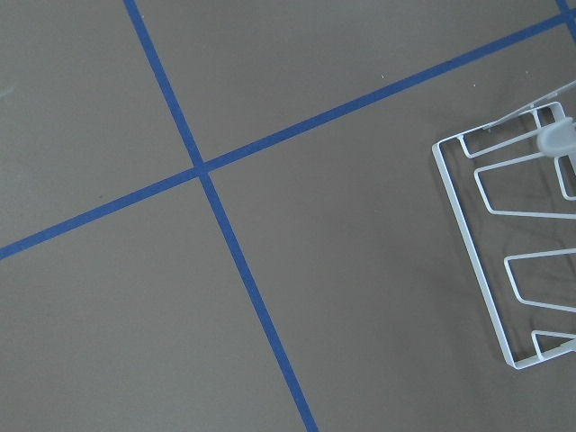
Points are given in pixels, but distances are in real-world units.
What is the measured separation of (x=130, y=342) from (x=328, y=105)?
0.298 m

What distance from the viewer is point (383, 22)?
41.5 cm

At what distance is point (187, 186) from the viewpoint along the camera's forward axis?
405 millimetres

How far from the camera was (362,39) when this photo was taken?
41.4cm

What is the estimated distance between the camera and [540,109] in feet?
1.363

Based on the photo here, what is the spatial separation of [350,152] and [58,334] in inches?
12.99

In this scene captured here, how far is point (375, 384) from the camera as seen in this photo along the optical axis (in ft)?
1.327

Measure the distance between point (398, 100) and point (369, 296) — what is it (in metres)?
0.196

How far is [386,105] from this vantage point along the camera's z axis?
1.356 ft

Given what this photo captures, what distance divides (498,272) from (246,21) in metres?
0.350

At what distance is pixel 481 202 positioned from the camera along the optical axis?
1.356ft

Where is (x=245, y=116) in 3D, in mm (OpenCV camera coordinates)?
(-42, -99, 409)

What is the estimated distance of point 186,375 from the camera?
39.9cm

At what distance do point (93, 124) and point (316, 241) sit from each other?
244mm

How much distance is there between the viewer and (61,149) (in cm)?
40.2

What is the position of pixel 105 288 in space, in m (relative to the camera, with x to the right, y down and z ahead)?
(-0.174, 0.068, 0.399)

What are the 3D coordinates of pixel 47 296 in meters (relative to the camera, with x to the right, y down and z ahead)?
(-0.229, 0.075, 0.397)

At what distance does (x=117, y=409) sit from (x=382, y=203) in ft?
1.055
